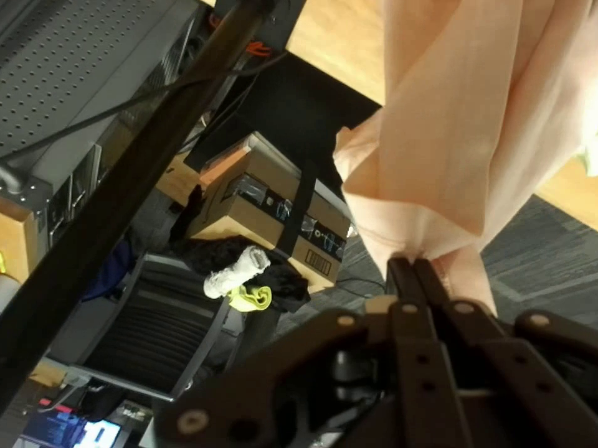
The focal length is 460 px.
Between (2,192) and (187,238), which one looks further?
(187,238)

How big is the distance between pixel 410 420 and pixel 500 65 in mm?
112

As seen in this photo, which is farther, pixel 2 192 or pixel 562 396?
pixel 2 192

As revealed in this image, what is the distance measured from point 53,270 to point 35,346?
3.9 cm

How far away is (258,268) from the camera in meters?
1.074

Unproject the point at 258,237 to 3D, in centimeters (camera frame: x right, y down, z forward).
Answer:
(-9.3, 3.1, 106.3)

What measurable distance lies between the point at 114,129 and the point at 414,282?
111.7 centimetres

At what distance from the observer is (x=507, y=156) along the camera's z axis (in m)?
0.147

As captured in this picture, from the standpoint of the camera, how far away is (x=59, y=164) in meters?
0.950

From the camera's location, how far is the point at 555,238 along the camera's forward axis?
179.0 cm

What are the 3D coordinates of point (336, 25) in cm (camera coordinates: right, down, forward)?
(3.6, -18.7, 42.8)

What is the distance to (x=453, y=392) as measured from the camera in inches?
3.36

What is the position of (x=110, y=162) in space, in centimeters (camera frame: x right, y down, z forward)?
(-51.9, -17.1, 130.0)

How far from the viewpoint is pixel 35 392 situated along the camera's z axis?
2.900 meters

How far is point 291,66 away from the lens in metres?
1.279

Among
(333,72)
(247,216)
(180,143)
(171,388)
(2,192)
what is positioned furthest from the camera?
(171,388)

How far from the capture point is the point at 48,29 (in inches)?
40.78

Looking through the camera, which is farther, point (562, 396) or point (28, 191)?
point (28, 191)

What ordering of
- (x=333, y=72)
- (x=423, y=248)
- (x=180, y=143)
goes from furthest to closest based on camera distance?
(x=333, y=72), (x=180, y=143), (x=423, y=248)

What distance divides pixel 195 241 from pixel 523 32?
106.6cm

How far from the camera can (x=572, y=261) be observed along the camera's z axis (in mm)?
1870

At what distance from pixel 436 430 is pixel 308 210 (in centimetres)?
111.3

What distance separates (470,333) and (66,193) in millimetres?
1069
